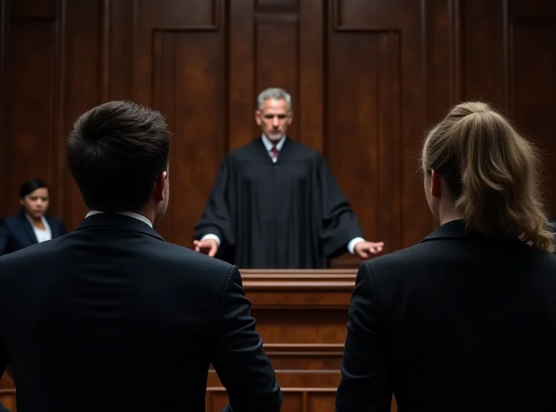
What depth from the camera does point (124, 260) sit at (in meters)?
1.44

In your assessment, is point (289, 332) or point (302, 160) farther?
point (302, 160)

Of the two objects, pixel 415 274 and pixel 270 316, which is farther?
pixel 270 316

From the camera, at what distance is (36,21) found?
6.84 m

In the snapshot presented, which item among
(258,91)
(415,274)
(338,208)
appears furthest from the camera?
(258,91)

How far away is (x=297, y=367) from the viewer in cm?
347

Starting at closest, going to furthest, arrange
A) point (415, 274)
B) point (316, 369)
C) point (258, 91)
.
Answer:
point (415, 274), point (316, 369), point (258, 91)

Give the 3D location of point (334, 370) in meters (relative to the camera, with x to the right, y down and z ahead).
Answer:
(0.24, 0.68, 3.49)

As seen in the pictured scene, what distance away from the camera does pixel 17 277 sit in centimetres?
147

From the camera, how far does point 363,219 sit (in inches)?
267

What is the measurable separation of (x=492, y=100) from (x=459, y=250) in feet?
18.0

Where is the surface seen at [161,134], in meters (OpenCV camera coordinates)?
(-0.21, -0.13, 1.49)

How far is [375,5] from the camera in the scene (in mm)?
6854

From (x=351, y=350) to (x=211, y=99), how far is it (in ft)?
18.2

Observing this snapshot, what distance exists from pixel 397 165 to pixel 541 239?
535 cm

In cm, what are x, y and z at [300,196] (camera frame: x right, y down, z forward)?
(15, -6, 568)

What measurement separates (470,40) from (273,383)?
19.0ft

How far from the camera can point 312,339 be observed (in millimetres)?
3497

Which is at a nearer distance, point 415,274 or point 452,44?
point 415,274

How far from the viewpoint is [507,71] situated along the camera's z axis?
671 cm

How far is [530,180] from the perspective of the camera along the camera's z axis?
1.47m

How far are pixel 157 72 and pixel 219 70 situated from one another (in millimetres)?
495

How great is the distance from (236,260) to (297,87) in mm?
1790
